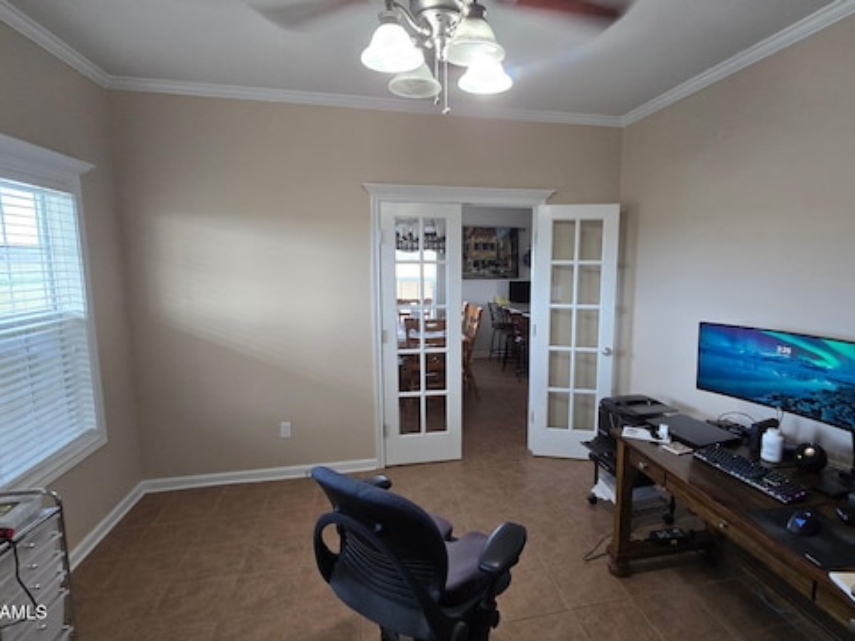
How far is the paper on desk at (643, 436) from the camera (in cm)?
222.9
